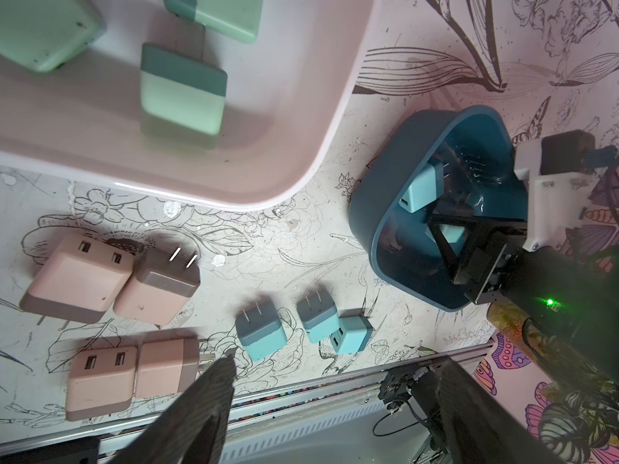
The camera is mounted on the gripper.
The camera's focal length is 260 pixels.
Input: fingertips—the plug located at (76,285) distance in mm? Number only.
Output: 179
